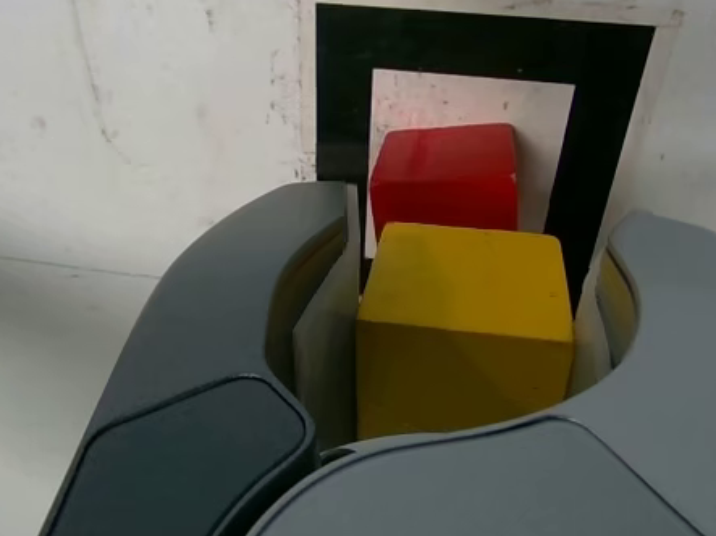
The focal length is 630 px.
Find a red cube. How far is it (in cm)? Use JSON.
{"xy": [433, 175], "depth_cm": 17.1}
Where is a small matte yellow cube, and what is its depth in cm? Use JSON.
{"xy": [469, 357], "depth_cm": 11.0}
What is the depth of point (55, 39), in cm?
20.8
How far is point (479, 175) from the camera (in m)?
0.167
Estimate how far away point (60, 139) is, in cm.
22.9
